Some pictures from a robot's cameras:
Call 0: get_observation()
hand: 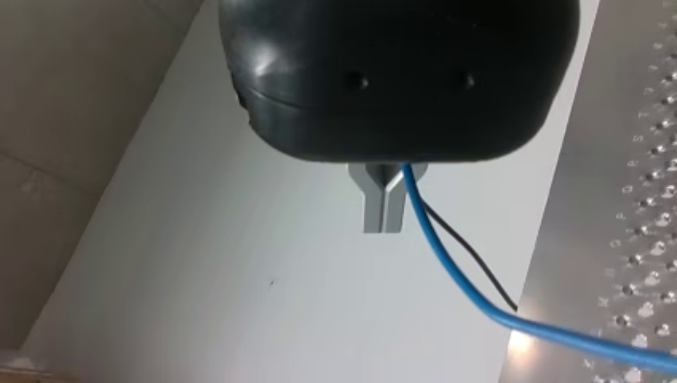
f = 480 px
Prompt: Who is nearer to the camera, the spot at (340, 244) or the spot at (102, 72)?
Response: the spot at (340, 244)

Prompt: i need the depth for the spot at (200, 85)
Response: approx. 213 cm

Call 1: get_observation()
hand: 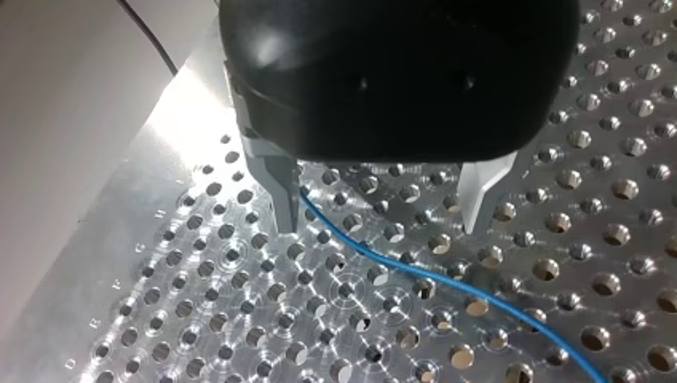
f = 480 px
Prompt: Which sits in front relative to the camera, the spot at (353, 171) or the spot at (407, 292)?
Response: the spot at (407, 292)

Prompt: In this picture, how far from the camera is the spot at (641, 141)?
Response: approx. 19 cm

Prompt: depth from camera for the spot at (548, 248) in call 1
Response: approx. 18 cm

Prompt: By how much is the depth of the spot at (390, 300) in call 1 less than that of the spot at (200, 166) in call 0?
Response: 166 cm

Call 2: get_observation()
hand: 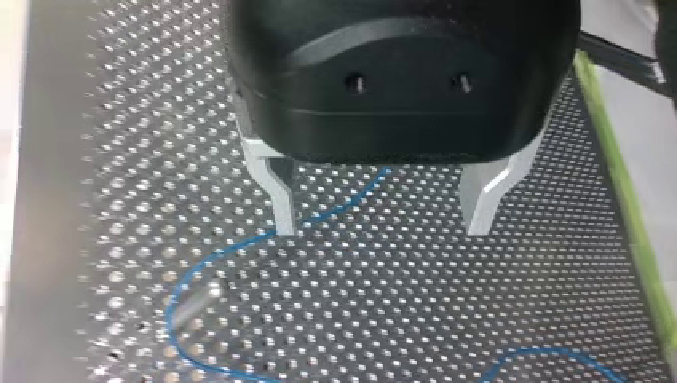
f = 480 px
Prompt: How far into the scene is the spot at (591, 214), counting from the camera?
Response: approx. 72 cm

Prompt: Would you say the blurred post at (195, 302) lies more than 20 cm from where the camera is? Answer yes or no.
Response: yes

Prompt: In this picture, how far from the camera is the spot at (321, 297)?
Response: approx. 46 cm

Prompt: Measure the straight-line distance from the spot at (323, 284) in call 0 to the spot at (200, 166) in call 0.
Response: approx. 83 cm

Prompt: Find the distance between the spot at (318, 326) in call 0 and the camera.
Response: approx. 124 cm

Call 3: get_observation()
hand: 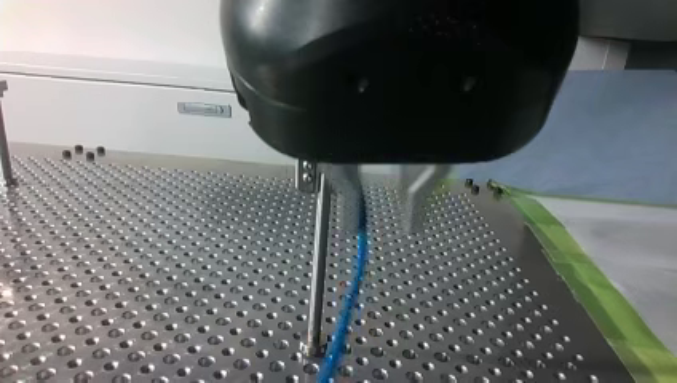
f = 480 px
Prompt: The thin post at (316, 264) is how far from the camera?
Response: approx. 28 cm

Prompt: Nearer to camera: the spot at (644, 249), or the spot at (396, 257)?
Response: the spot at (396, 257)

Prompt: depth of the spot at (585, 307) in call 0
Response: approx. 31 cm

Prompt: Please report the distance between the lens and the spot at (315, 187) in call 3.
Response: approx. 26 cm

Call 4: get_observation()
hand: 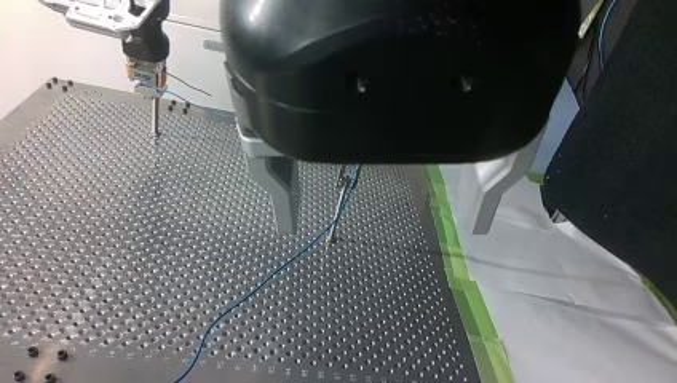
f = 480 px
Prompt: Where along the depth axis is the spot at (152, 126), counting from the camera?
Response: approx. 93 cm

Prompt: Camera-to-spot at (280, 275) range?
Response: approx. 71 cm

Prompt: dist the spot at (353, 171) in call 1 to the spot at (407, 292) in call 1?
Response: approx. 6 cm

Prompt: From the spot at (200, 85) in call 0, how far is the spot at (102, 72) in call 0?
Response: approx. 43 cm

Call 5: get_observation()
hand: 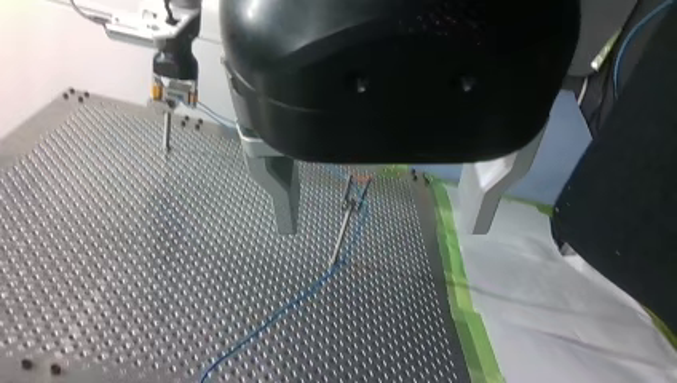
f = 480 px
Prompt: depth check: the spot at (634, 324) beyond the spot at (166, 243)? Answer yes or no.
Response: yes

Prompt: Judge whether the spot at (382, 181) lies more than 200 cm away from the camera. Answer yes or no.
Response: no

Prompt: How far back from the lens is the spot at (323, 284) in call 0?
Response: approx. 129 cm

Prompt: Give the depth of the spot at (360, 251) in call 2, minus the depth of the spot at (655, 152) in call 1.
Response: 32 cm

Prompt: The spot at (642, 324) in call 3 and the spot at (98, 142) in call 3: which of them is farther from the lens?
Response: the spot at (98, 142) in call 3

